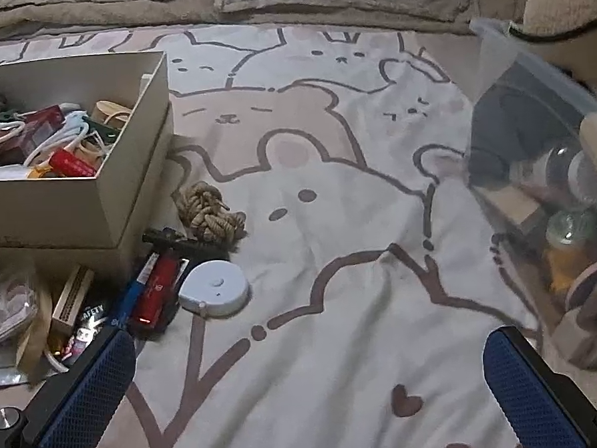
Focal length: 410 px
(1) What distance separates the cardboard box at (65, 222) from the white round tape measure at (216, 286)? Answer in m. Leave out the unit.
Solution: 0.135
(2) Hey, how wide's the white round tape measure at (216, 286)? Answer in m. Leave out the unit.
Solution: 0.057
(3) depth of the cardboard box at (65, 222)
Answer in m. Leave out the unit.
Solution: 0.278
